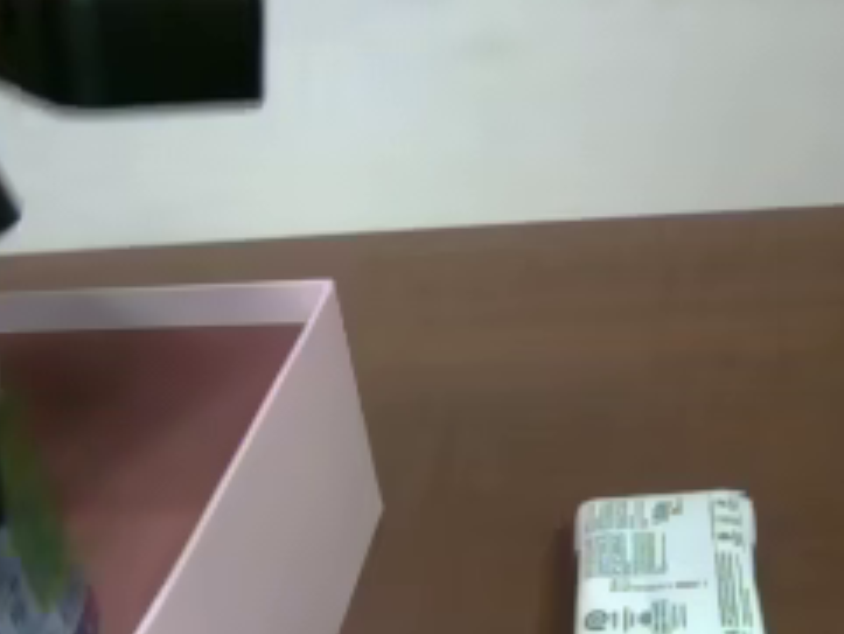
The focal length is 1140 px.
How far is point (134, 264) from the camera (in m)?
0.636
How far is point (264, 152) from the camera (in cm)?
61.8
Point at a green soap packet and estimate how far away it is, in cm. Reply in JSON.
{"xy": [670, 632], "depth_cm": 30.8}
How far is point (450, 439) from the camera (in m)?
0.448
